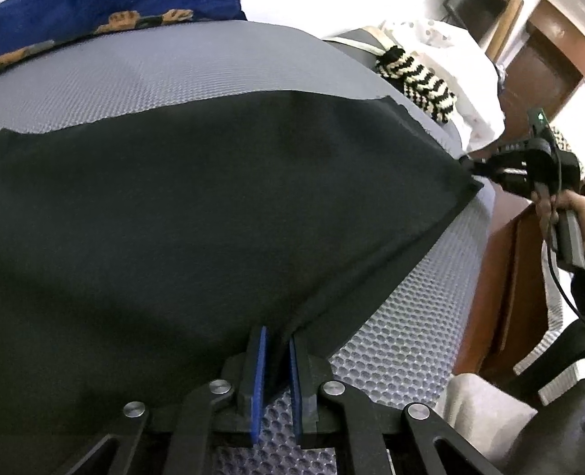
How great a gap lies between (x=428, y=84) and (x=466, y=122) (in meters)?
0.333

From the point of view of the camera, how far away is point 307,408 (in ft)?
0.217

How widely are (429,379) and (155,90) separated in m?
0.315

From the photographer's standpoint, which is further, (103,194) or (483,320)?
(483,320)

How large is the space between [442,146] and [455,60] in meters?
0.835

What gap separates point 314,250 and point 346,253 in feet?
0.071

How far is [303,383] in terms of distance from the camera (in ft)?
0.251

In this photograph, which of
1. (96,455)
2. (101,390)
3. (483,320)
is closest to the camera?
(96,455)

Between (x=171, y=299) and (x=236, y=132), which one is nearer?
(x=171, y=299)

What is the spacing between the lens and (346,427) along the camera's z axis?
2.18 inches

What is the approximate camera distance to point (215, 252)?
13.8 cm

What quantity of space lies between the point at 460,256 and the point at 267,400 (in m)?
0.219

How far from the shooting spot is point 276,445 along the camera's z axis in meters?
0.097

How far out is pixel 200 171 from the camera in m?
0.163

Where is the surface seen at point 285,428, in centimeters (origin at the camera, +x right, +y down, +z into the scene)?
(-0.2, 8.5, 10.4)

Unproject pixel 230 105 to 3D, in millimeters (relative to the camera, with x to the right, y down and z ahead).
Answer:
(-49, -110, 208)

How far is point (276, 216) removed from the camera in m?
0.165

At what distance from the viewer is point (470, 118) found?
32.78 inches

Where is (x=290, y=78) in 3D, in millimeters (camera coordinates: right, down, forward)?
(1, -207, 320)

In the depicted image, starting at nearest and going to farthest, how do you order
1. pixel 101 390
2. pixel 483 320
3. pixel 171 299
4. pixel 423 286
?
pixel 101 390, pixel 171 299, pixel 423 286, pixel 483 320

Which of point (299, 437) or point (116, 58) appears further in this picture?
point (116, 58)

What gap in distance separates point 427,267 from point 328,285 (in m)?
0.101

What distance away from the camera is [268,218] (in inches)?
6.40
